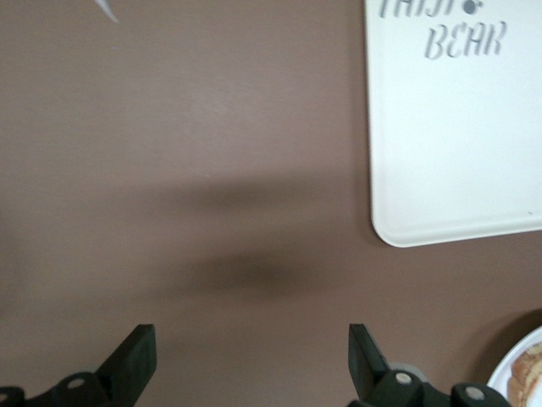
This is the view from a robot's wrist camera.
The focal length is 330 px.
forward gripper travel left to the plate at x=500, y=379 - 19.2 centimeters
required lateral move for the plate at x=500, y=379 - Right
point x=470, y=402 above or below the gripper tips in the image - Below
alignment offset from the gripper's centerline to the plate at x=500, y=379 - Right 26.6 centimeters, then down 15.0 centimeters
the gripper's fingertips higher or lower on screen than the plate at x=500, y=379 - Higher
